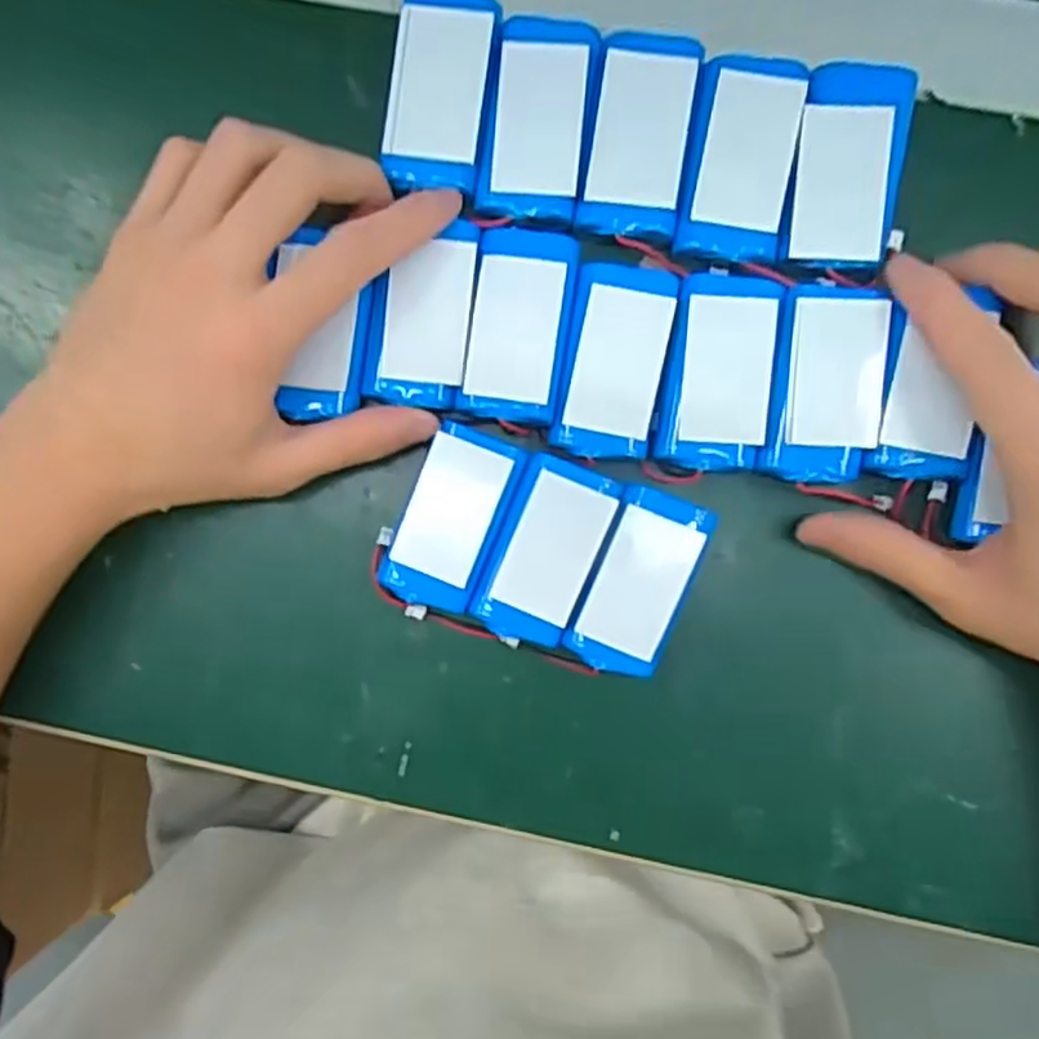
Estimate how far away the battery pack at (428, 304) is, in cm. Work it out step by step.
Edge pixels: (458, 218), (430, 411)
Physical span ≈ 7.1 cm
Span in the image = √((458 − 430)² + (411 − 218)²) = 195 px
Focal length ≈ 850 px
Depth = focal length × physical span / span in the image = 850 × 7.1 / 195 = 30.9 cm
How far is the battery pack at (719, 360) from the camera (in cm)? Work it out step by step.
Edge pixels: (735, 276), (705, 472)
Physical span ≈ 7.1 cm
Span in the image = √((735 − 705)² + (472 − 276)²) = 198 px
Depth = focal length × physical span / span in the image = 850 × 7.1 / 198 = 30.5 cm
